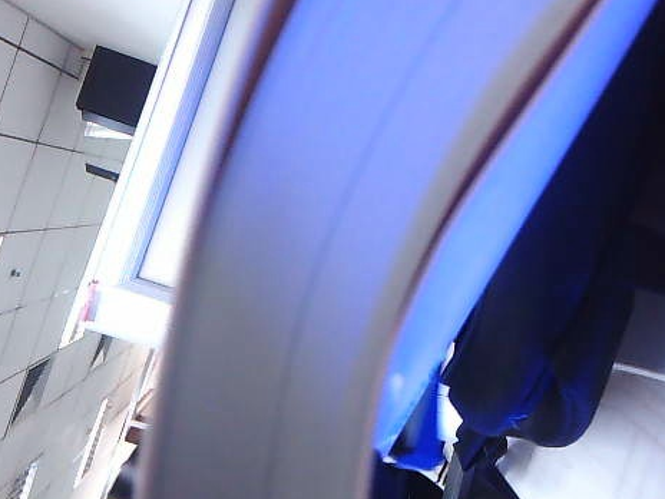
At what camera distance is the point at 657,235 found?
0.812 ft

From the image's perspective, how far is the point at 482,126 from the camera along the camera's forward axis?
67mm

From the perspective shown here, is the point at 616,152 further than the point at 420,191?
Yes

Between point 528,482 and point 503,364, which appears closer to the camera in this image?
point 503,364

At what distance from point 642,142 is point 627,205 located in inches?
0.95

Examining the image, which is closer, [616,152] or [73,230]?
[616,152]

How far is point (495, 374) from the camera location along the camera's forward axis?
28.1 cm

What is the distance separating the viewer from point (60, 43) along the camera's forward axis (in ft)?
11.730

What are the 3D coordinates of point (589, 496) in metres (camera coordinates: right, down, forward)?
(0.174, 0.167, 0.443)

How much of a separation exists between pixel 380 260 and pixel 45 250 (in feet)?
14.551

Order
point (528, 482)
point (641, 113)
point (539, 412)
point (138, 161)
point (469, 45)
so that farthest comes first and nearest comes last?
1. point (138, 161)
2. point (528, 482)
3. point (539, 412)
4. point (641, 113)
5. point (469, 45)

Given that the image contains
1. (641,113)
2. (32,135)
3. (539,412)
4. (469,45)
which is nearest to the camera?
(469,45)

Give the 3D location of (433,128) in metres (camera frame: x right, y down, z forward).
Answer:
(0.011, -0.013, 0.067)

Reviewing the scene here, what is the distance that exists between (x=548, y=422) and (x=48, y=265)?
438.5 centimetres

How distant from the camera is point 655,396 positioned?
15.76 inches

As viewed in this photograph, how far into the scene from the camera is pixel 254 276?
0.070 meters

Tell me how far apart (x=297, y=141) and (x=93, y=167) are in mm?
4454

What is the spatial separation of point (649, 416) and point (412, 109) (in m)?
0.401

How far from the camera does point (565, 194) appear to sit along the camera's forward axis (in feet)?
0.791

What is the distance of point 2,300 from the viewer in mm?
3863

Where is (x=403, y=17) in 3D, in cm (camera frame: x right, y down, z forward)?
(0.7, -2.4, 6.5)

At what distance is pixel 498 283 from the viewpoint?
265 mm

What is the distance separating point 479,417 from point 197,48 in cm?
52.1
